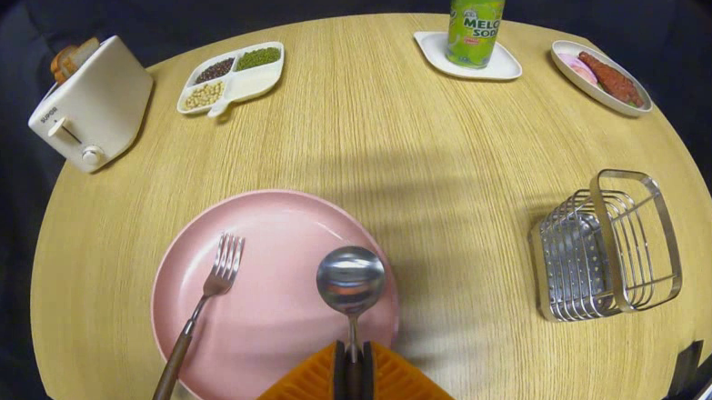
distance camera the matt wood-grain table near (401, 132)
Report lengths in inches.
11.9
distance camera the point at (401, 381)
Report lengths in inches.
3.7
distance camera the point at (122, 313)
Report lengths in inches.
8.9
distance camera the point at (507, 252)
Report lengths in inches.
8.9
distance camera the point at (575, 342)
Report lengths in inches.
6.8
distance camera the point at (396, 30)
Report lengths in inches.
16.7
Where along the depth axis is the point at (264, 301), counting from the camera? Report lengths in inches.
8.7
What distance is the point at (411, 388) from the camera at? Report lengths in inches.
3.5
